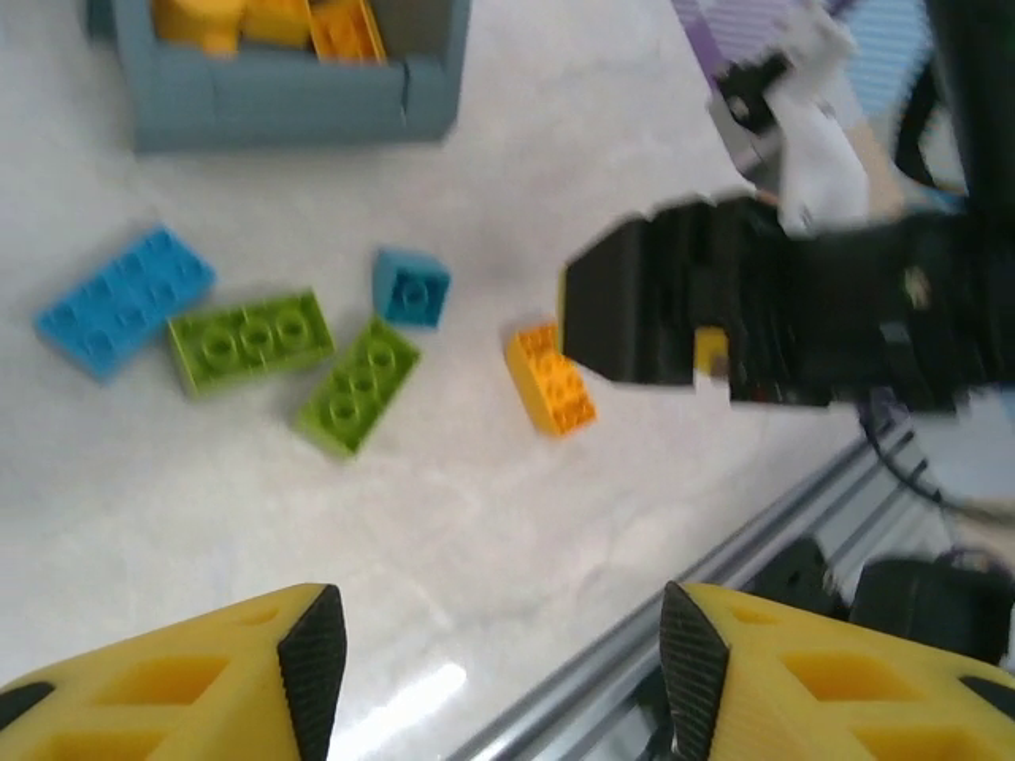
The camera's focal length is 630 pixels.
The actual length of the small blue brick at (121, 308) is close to 6.4cm.
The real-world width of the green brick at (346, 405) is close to 2.9cm.
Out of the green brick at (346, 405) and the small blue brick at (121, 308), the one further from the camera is the green brick.
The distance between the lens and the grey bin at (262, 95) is 26.1cm.
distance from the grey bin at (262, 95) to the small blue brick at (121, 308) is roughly 10.6cm
